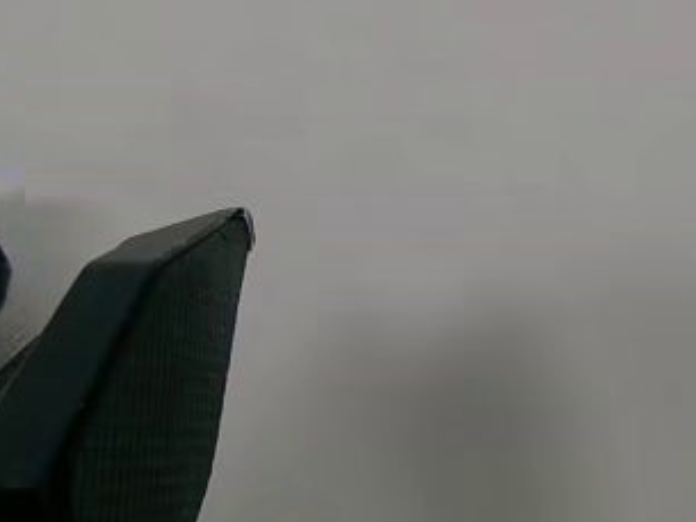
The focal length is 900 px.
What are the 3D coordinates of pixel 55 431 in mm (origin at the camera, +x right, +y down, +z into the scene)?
(-20, 11, 65)

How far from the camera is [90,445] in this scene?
6.7 centimetres

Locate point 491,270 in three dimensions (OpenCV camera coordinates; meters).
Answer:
(0.025, 0.002, 0.156)

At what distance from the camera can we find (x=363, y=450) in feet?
0.437

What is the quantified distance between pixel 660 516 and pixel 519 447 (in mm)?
22

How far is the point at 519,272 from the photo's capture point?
0.156m

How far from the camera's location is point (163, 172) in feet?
0.547

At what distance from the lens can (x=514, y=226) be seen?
164 mm

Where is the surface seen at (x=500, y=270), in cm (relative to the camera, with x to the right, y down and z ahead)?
(2.7, 0.2, 15.6)

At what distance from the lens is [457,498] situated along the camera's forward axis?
0.131 metres

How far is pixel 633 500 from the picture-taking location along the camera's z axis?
0.131 meters

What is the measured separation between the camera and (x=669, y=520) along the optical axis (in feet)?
0.422

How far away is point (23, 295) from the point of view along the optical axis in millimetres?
149
